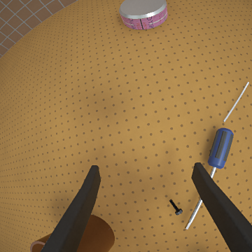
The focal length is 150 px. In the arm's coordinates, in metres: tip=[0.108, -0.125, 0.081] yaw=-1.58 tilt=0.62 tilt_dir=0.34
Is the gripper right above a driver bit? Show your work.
Driver bit: pixel (236, 102)
Going straight down, the gripper lands at: (155, 167)
Error right in the picture: about 0.114 m
Error up in the picture: about 0.077 m
Picture right, in the arm's axes = (cos(yaw), sin(yaw)) = (cos(-1.58), sin(-1.58)) = (-0.009, -1.000)
Picture up, in the arm's axes = (-sin(yaw), cos(yaw)) = (1.000, -0.009)
Move = error right * picture right + error up * picture up = 0.114 * (-0.009, -1.000) + 0.077 * (1.000, -0.009) = (0.076, -0.115) m
Target = tip + move = (0.108, -0.125) + (0.076, -0.115) = (0.184, -0.240) m
Length of the move = sqrt(0.076^2 + (-0.115)^2) = 0.138 m
Lined up (within 0.02 m)? 0.138 >= 0.02, so no
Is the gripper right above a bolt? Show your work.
Bolt: pixel (176, 208)
Going straight down, the gripper lands at: (155, 167)
Error right in the picture: about 0.026 m
Error up in the picture: about -0.052 m
Picture right, in the arm's axes = (cos(yaw), sin(yaw)) = (cos(-1.58), sin(-1.58)) = (-0.009, -1.000)
Picture up, in the arm's axes = (-sin(yaw), cos(yaw)) = (1.000, -0.009)
Move = error right * picture right + error up * picture up = 0.026 * (-0.009, -1.000) + (-0.052) * (1.000, -0.009) = (-0.052, -0.026) m
Target = tip + move = (0.108, -0.125) + (-0.052, -0.026) = (0.056, -0.151) m
Length of the move = sqrt((-0.052)^2 + (-0.026)^2) = 0.058 m
Lined up (within 0.02 m)? 0.058 >= 0.02, so no
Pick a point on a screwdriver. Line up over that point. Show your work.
Screwdriver: pixel (216, 159)
Going straight down, the gripper lands at: (155, 167)
Error right in the picture: about 0.071 m
Error up in the picture: about 0.007 m
Picture right, in the arm's axes = (cos(yaw), sin(yaw)) = (cos(-1.58), sin(-1.58)) = (-0.009, -1.000)
Picture up, in the arm's axes = (-sin(yaw), cos(yaw)) = (1.000, -0.009)
Move = error right * picture right + error up * picture up = 0.071 * (-0.009, -1.000) + 0.007 * (1.000, -0.009) = (0.006, -0.071) m
Target = tip + move = (0.108, -0.125) + (0.006, -0.071) = (0.114, -0.196) m
Length of the move = sqrt(0.006^2 + (-0.071)^2) = 0.071 m
Already lined up (within 0.02 m)? 0.071 >= 0.02, so no
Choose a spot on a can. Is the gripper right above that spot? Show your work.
Can: pixel (143, 13)
Going straight down, the gripper lands at: (155, 167)
Error right in the picture: about -0.001 m
Error up in the picture: about 0.227 m
Picture right, in the arm's axes = (cos(yaw), sin(yaw)) = (cos(-1.58), sin(-1.58)) = (-0.009, -1.000)
Picture up, in the arm's axes = (-sin(yaw), cos(yaw)) = (1.000, -0.009)
Move = error right * picture right + error up * picture up = -0.001 * (-0.009, -1.000) + 0.227 * (1.000, -0.009) = (0.227, -0.001) m
Target = tip + move = (0.108, -0.125) + (0.227, -0.001) = (0.335, -0.126) m
Length of the move = sqrt(0.227^2 + (-0.001)^2) = 0.227 m
Lined up (within 0.02 m)? 0.227 >= 0.02, so no
